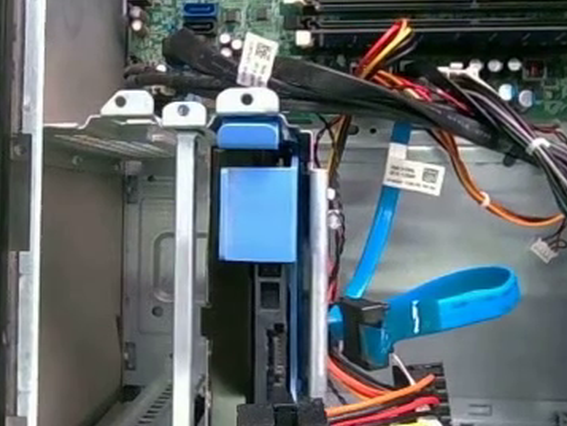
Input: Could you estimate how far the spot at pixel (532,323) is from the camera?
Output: 12.9 inches
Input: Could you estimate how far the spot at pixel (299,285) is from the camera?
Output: 7.3 inches
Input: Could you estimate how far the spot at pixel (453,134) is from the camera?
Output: 10.1 inches
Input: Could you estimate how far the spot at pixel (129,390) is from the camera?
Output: 12.9 inches
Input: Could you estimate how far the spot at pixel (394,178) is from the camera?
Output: 10.8 inches
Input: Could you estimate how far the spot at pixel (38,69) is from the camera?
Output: 6.5 inches
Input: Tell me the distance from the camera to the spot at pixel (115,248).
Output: 12.4 inches
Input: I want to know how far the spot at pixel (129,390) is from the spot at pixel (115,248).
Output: 2.9 inches
